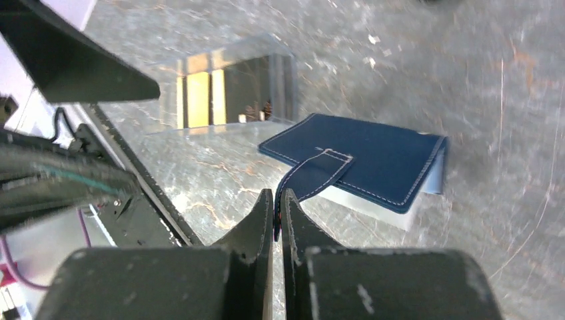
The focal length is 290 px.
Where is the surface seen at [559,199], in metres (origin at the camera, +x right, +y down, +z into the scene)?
(0.238, 0.032, 0.244)

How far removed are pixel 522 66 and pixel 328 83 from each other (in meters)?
0.180

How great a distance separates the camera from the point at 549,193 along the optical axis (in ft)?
0.809

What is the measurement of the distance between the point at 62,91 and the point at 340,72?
0.860 ft

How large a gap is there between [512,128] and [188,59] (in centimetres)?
41.2

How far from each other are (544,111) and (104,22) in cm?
66.2

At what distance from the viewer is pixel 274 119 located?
0.349 meters

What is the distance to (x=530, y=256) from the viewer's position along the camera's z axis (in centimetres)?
25.2

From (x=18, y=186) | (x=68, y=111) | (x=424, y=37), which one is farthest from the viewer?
(x=68, y=111)

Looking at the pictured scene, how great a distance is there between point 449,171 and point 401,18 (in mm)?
166

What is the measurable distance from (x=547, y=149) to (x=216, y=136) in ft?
1.187

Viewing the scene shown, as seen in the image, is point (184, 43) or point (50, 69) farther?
point (184, 43)

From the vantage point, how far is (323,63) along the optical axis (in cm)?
33.9

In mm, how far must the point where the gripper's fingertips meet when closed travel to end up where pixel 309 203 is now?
203

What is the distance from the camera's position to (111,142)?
51.8 centimetres

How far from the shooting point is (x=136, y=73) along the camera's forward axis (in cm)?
19.4

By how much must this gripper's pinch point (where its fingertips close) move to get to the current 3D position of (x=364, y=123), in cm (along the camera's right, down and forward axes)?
(7.1, -4.9, 9.0)

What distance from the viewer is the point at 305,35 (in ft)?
1.148

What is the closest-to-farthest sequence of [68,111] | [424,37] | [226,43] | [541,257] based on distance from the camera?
[541,257] < [424,37] < [226,43] < [68,111]

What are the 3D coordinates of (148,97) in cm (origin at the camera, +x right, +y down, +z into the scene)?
(-9.6, -4.6, 20.7)

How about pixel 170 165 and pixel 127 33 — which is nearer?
pixel 170 165

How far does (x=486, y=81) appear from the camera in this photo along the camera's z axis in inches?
10.51

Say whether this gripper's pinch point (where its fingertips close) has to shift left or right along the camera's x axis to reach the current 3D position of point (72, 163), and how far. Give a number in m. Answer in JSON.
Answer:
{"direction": "left", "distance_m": 0.090}

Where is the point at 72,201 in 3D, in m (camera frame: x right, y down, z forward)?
(-0.099, 0.019, 0.136)

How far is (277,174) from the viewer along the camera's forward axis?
14.44 inches

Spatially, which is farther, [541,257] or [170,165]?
[170,165]

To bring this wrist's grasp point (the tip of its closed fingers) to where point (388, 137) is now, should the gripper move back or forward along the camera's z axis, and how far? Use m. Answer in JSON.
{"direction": "forward", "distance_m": 0.067}
